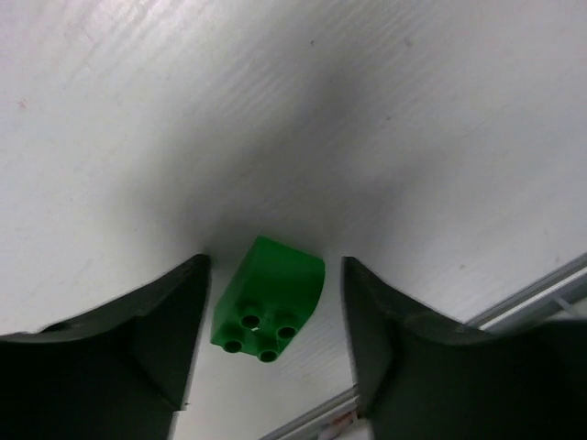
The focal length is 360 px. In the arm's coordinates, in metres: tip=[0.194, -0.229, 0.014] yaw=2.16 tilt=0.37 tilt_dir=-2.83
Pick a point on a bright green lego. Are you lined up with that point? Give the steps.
Bright green lego: at (270, 298)
Where the gripper would land: (273, 263)
Offset right in the image ~ -0.003 m
Offset up in the image ~ -0.006 m
Image right, in the arm's axes = (cos(yaw), sin(yaw)) = (cos(2.16), sin(2.16)) = (-0.556, 0.831)
Image up, in the arm's axes = (-sin(yaw), cos(yaw)) = (-0.831, -0.556)
Move = offset right * image right + offset up * image up = -0.003 * (-0.556, 0.831) + (-0.006) * (-0.831, -0.556) = (0.007, 0.001) m
Target = tip + move = (0.194, -0.229) + (0.007, 0.001) = (0.201, -0.228) m
Length of the move = sqrt(0.007**2 + 0.001**2) = 0.007 m
Lined up (within 0.02 m)? 0.007 < 0.02, so yes
